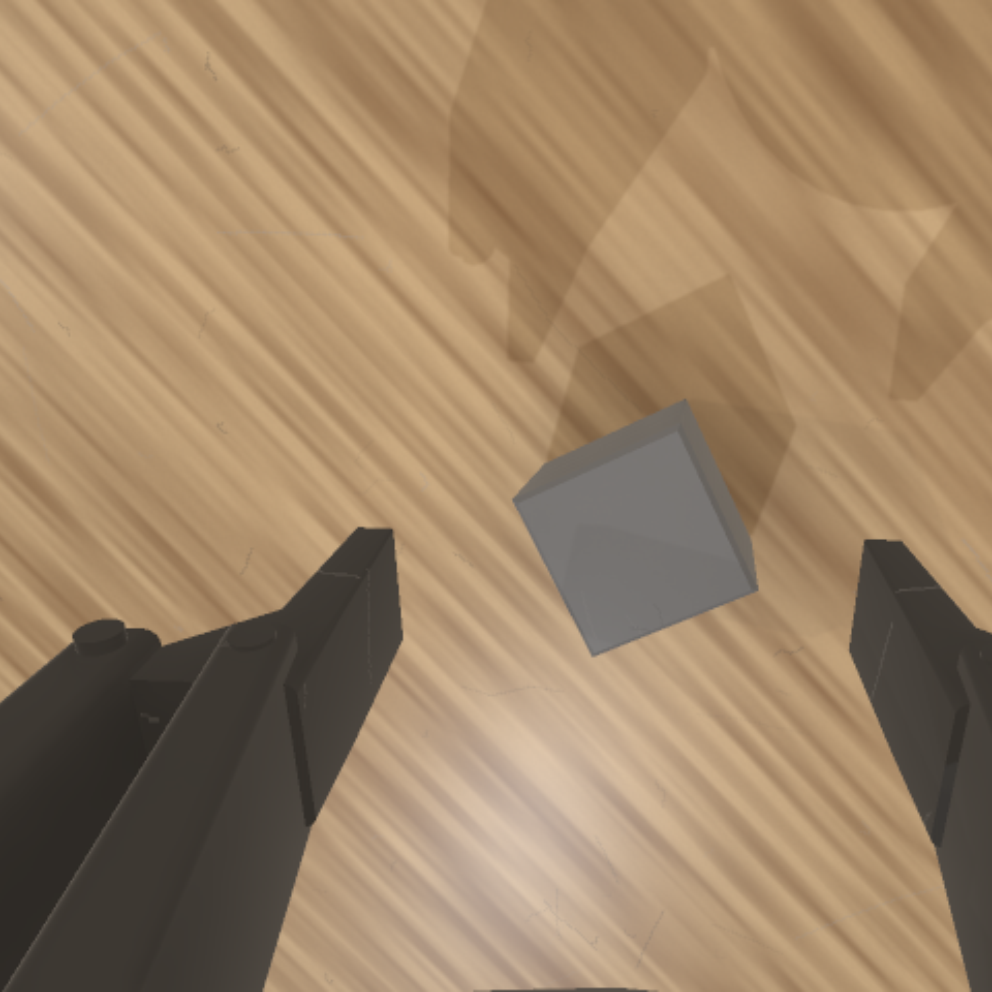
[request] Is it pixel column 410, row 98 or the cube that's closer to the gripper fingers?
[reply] Pretty sure it's the cube.
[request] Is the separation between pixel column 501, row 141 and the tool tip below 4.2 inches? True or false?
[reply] true
